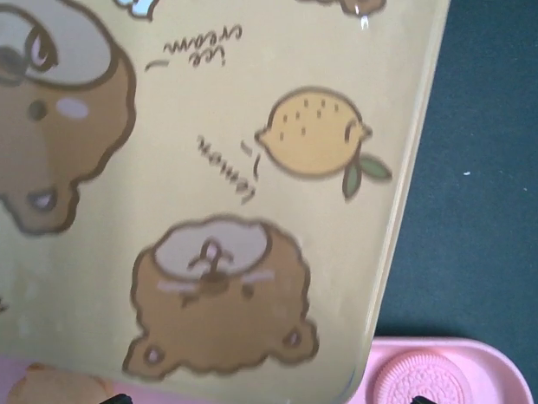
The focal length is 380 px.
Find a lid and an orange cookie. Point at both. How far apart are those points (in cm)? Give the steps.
Lid: at (158, 146), depth ≈ 11.3 cm
Orange cookie: at (57, 392), depth ≈ 15.7 cm
Difference in the image plane ≈ 11.1 cm
Depth difference = 15.7 - 11.3 = 4.4 cm
Distance = √(difference in the image plane² + depth difference²) = √(11.1² + 4.4²) = 11.9 cm
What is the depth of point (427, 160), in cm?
18.2
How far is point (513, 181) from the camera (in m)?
0.184
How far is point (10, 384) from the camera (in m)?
0.165
